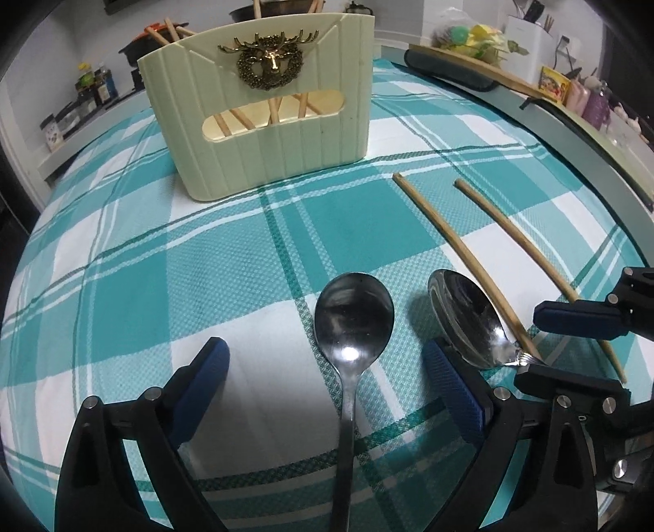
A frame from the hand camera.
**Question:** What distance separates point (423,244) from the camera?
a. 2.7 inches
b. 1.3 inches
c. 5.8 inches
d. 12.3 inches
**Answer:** c. 5.8 inches

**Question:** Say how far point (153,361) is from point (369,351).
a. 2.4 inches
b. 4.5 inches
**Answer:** b. 4.5 inches

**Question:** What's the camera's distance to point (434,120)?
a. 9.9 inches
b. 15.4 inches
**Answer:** a. 9.9 inches

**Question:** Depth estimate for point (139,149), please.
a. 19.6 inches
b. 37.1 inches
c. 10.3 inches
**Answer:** c. 10.3 inches

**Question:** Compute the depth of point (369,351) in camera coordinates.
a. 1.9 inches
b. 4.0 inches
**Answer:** b. 4.0 inches

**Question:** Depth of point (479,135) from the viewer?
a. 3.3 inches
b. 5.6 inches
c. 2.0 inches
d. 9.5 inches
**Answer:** d. 9.5 inches

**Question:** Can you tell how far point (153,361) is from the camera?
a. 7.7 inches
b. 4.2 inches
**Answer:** b. 4.2 inches

